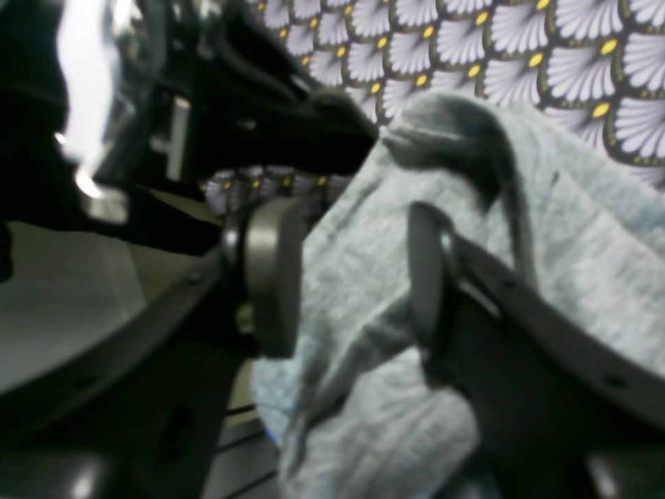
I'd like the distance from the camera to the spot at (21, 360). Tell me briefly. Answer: Around 41.9 inches.
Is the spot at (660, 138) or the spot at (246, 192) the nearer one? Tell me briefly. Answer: It looks like the spot at (660, 138) is nearer.
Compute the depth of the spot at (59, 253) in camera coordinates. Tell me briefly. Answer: Maybe 53.7 inches.
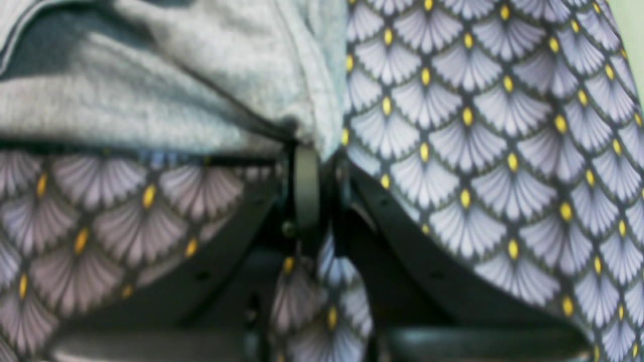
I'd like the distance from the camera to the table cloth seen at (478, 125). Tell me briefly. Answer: Around 5.2 inches.
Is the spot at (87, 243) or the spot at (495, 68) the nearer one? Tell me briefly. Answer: It looks like the spot at (87, 243) is nearer.
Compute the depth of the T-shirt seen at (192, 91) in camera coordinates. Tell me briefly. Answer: Maybe 4.3 inches.
